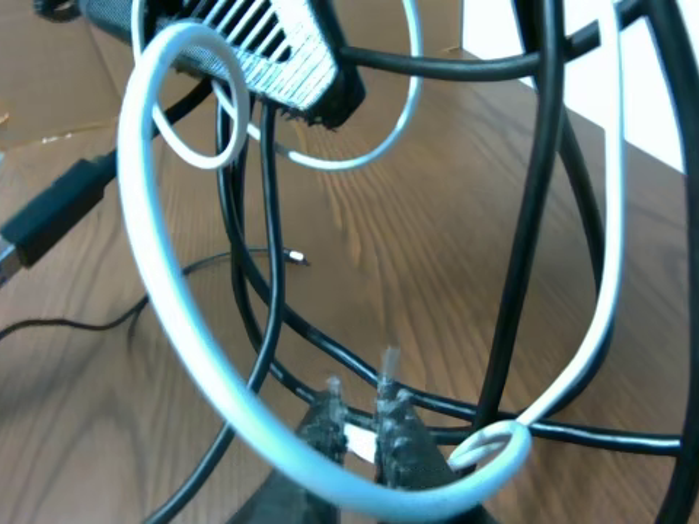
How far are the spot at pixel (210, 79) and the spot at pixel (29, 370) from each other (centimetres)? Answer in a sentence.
My estimate is 35.4 centimetres.
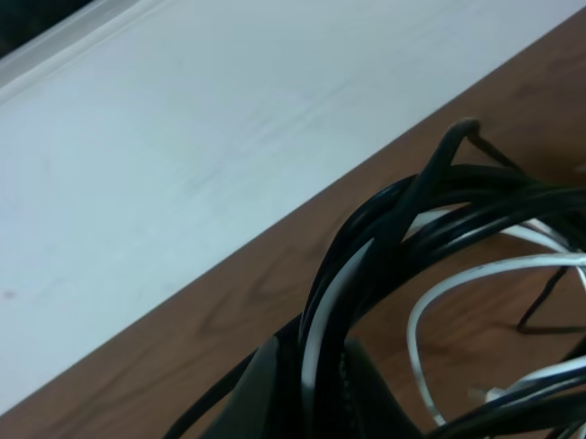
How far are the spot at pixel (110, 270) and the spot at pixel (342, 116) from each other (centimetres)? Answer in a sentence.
My estimate is 41.0 centimetres.
